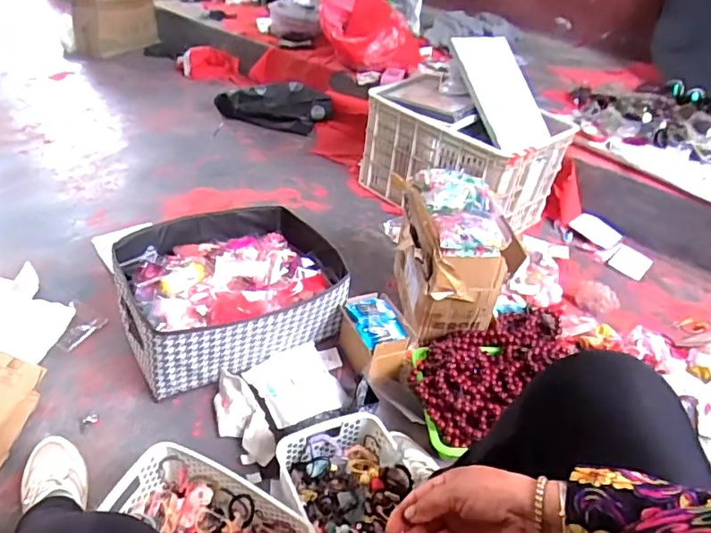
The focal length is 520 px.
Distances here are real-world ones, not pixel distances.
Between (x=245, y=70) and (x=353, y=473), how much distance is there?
238.6 cm

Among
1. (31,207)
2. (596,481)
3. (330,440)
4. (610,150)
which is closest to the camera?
(596,481)

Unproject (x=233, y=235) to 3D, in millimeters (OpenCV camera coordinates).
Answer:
(-291, -73, 1220)

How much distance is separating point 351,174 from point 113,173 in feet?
2.651

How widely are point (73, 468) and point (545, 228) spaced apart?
1425 millimetres

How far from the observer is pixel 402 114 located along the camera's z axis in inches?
59.61

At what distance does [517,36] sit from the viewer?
254.3 centimetres

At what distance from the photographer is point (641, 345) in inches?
45.34

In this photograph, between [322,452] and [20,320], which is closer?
[322,452]

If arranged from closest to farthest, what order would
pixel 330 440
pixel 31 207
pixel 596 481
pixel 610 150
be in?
pixel 596 481 < pixel 330 440 < pixel 31 207 < pixel 610 150

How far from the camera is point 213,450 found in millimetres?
895

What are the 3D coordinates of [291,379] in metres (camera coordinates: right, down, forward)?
(-0.126, 0.220, 1.001)

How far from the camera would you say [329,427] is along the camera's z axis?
0.871 meters

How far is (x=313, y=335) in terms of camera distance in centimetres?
109.8

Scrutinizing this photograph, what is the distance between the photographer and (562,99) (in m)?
1.981

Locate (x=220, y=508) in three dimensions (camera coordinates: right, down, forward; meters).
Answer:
(-0.207, 0.371, 0.782)

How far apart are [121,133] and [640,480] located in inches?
80.96

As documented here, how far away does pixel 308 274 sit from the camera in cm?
111.0

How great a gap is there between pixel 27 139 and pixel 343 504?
173.9 cm

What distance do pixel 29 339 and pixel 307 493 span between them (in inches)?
27.75

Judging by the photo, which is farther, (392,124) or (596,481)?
(392,124)

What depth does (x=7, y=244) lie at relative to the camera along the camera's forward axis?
1.306m

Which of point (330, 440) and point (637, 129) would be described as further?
point (637, 129)
